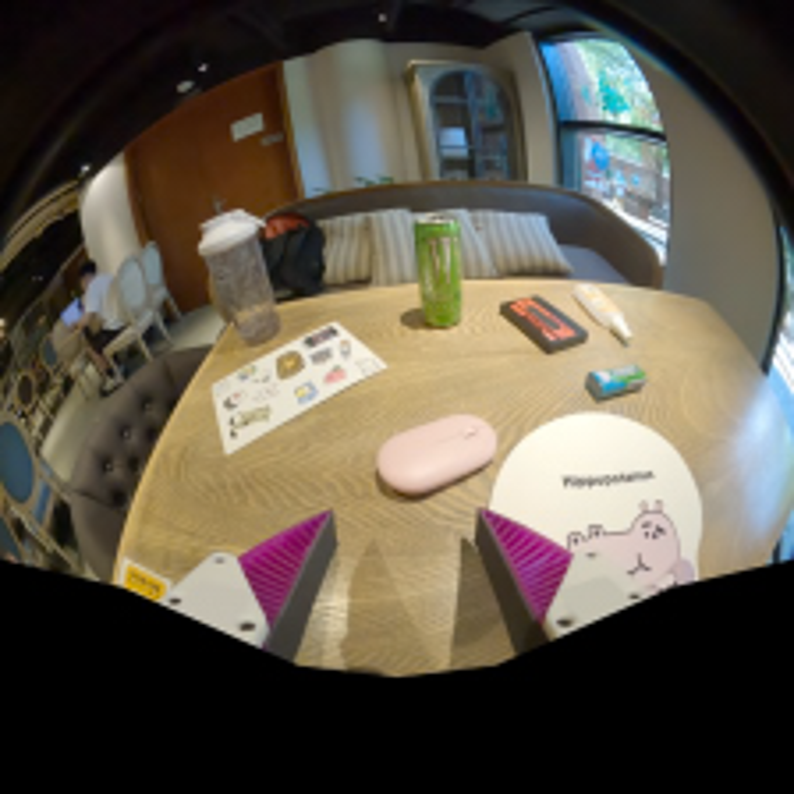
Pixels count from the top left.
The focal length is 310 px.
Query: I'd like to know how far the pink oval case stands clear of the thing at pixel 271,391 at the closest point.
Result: About 11.5 cm.
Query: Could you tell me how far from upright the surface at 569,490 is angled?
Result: About 89 deg.
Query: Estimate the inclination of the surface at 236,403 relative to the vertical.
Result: About 89 deg.
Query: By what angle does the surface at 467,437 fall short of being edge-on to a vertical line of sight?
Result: About 85 deg.
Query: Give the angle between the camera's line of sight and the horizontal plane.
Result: About 44 deg.
